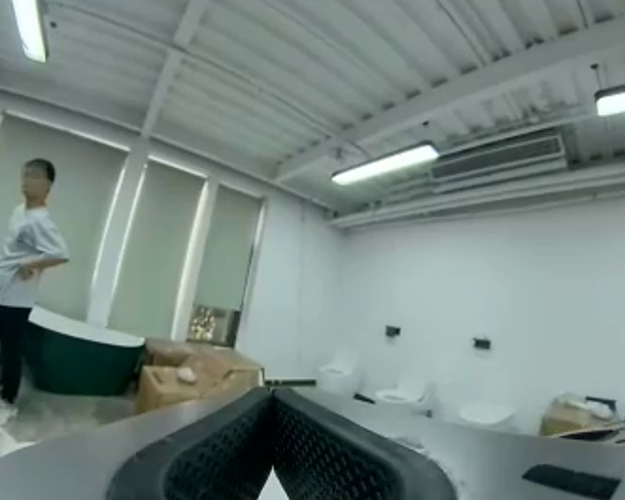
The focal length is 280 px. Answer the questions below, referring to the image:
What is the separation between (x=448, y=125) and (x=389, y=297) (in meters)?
2.031

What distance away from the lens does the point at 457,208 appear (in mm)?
3025

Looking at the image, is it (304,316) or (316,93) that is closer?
(316,93)

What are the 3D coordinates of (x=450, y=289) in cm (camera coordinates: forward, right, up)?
(293.8, 146.0, -41.2)

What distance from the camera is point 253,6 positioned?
1.302 m

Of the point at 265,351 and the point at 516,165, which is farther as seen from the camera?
the point at 265,351

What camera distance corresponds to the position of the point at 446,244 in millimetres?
3090

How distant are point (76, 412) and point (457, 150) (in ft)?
11.710

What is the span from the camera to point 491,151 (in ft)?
7.095

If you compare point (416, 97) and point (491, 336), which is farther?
point (491, 336)

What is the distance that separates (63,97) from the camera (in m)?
1.814

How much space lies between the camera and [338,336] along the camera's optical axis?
3874 mm

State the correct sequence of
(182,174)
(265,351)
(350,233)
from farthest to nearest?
1. (350,233)
2. (265,351)
3. (182,174)

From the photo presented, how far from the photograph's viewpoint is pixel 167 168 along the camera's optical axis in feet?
9.022

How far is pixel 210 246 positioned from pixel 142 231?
0.765m

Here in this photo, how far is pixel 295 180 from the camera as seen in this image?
11.147 ft

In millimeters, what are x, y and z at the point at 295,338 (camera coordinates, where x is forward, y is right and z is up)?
(3607, -202, -1152)

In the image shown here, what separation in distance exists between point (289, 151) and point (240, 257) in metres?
1.338

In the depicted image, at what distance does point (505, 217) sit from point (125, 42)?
3.604 meters

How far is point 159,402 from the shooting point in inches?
54.78

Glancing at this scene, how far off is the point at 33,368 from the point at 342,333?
3459mm

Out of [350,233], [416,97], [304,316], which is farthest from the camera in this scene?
[350,233]

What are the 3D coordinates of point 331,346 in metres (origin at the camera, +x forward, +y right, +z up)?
(3.942, 0.287, -1.355)
